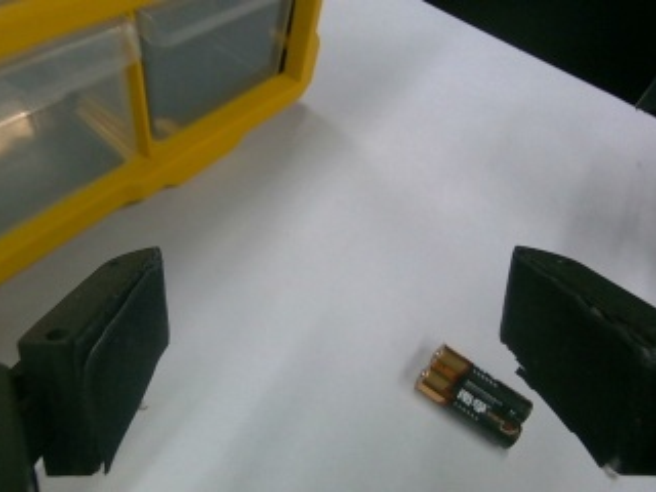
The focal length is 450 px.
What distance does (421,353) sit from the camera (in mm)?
236

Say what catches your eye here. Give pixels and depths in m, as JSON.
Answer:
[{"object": "batteries", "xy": [472, 394], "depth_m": 0.217}]

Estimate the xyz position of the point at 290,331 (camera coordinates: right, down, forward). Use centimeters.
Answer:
(-2.0, 4.3, 22.4)

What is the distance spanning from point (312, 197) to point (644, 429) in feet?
0.736

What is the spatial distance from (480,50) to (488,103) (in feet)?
0.270

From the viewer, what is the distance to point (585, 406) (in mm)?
78

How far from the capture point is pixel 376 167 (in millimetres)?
307

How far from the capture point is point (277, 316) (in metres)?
0.227

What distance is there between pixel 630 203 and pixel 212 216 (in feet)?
1.009

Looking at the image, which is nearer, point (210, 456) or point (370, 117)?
point (210, 456)

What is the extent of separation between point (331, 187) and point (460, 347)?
12.2 cm

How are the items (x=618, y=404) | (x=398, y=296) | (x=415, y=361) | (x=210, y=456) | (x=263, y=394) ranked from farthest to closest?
1. (x=398, y=296)
2. (x=415, y=361)
3. (x=263, y=394)
4. (x=210, y=456)
5. (x=618, y=404)

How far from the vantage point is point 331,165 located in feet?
0.980

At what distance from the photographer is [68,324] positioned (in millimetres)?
63

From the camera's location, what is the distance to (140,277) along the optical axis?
0.081 m

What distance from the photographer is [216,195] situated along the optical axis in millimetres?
260

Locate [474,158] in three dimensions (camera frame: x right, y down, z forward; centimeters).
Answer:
(10.7, -6.4, 33.8)

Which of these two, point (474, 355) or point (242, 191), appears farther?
point (242, 191)
